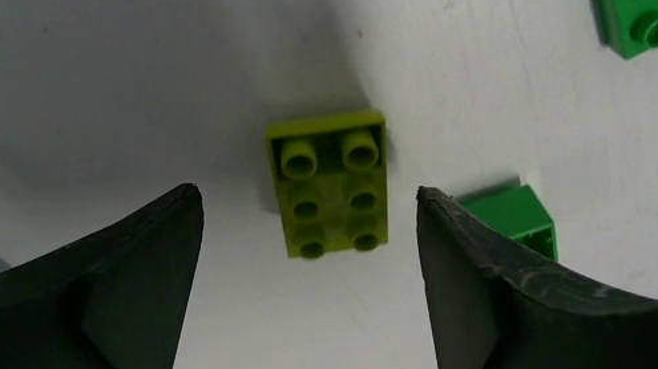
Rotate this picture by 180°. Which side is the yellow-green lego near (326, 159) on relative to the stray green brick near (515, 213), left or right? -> right
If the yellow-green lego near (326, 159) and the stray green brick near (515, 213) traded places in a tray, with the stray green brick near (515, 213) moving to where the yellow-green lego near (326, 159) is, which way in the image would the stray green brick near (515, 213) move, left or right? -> left
